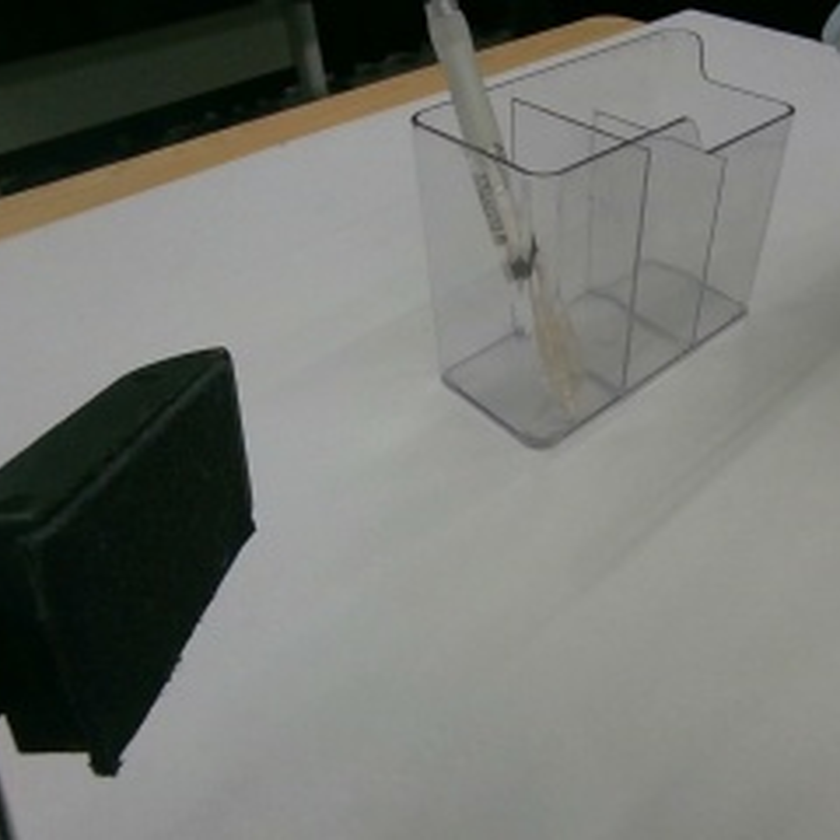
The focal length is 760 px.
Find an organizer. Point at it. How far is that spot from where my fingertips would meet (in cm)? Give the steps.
Where the fingertips would meet: pixel (585, 433), depth: about 11.2 cm
Organizer: pixel (645, 145), depth: about 21.6 cm
Ahead = object depth - fingertip depth = 21.6 - 11.2 = 10.4 cm
Right of the fingertips: about 2.6 cm
Down from the fingertips: about -8.0 cm
Straight-line distance = sqrt(ahead^2 + right^2 + down^2) = sqrt(10.4^2 + 2.6^2 + (-8.0)^2) = 13.4 cm
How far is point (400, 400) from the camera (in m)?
0.289
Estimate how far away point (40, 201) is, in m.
0.460
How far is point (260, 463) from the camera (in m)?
0.266
